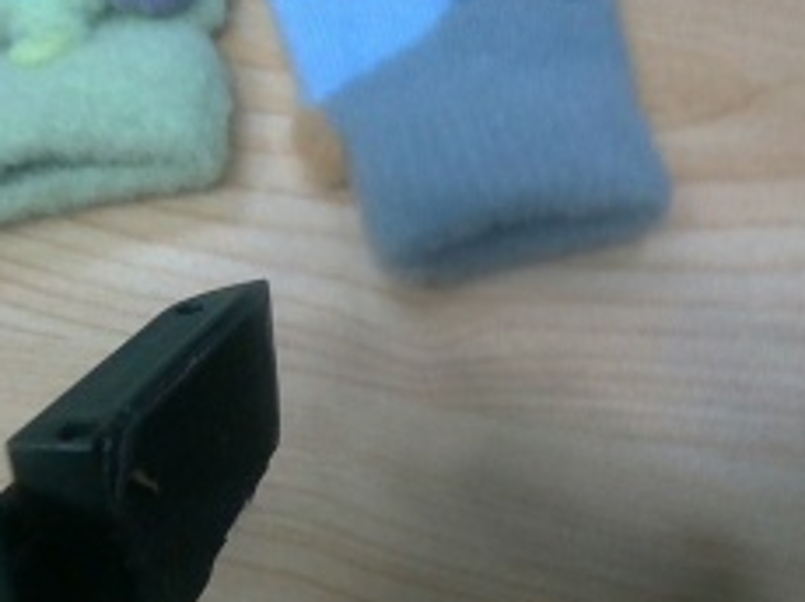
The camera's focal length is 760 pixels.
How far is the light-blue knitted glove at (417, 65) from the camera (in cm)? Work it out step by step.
Actual size ≈ 6.5 cm
Edge pixels: (306, 91), (617, 21)
Size in the image = √((617 - 306)² + (91 - 21)²) = 319 px
Distance = focal length × actual size / size in the image = 760 × 6.5 / 319 = 15.5 cm
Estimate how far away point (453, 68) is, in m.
0.150
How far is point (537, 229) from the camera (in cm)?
13.4
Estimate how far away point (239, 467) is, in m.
0.084
